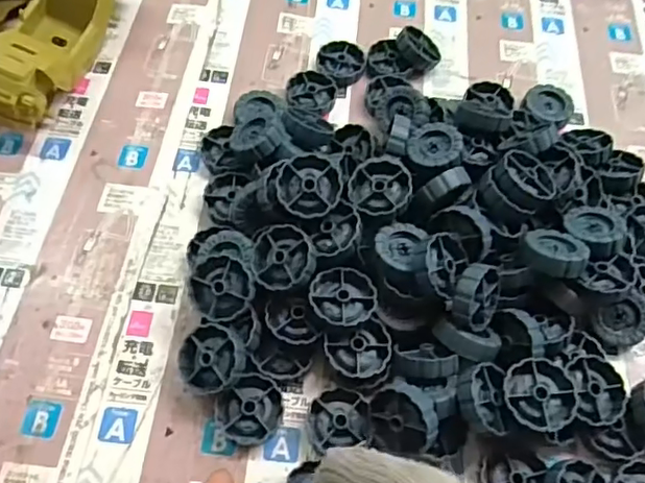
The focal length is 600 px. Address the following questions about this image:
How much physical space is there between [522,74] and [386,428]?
1.051ft

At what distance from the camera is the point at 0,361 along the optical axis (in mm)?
367

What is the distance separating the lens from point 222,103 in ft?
1.541

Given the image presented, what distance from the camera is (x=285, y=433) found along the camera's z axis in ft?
1.154

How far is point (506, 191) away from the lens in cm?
37.5

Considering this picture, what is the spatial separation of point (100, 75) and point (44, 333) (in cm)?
21.9

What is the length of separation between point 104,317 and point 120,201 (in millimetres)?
88

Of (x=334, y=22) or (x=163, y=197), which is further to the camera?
(x=334, y=22)

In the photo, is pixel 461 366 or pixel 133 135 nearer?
pixel 461 366

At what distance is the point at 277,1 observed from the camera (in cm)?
52.9

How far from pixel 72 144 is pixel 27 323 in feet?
0.469

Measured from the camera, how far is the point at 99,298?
1.272 ft

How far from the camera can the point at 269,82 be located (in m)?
0.483

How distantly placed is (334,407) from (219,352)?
0.244 ft

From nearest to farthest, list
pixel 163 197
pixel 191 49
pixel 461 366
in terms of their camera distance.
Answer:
pixel 461 366
pixel 163 197
pixel 191 49

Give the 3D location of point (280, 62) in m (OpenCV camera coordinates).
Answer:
(-0.035, -0.147, 0.495)

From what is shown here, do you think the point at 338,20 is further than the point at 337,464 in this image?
Yes

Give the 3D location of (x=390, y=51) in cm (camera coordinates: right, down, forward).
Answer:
(5.6, -15.5, 49.3)

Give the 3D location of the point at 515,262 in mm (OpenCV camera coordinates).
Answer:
(120, 13, 376)

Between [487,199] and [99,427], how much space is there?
0.885 ft

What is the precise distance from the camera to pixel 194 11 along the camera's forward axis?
520 mm

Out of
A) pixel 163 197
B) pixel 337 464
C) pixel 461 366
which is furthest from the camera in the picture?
pixel 163 197

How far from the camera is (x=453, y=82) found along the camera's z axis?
49.6 centimetres
